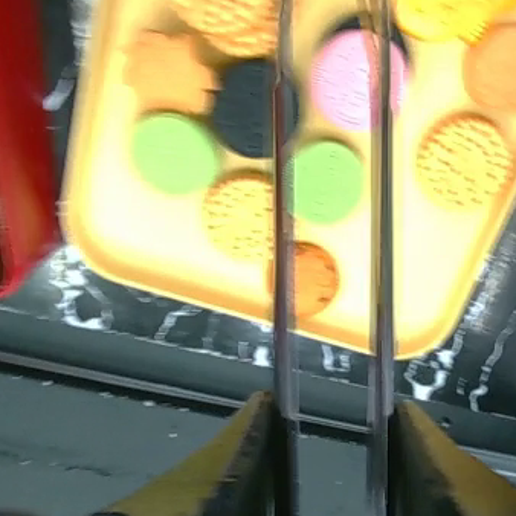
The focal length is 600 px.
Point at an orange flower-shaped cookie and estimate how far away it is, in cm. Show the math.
Pixel: (168, 75)
Edges: (125, 68), (213, 76)
Size in pixels = √((213 − 125)² + (76 − 68)²) = 88 px
Actual size ≈ 4.1 cm
Depth = focal length × actual size ÷ size in pixels = 600 × 4.1 ÷ 88 = 28.0 cm
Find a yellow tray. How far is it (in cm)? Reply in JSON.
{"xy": [138, 235], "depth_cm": 32.4}
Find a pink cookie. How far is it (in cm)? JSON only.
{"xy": [341, 67], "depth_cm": 27.5}
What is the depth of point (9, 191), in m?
0.261
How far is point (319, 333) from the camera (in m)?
0.348
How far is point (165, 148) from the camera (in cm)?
29.1
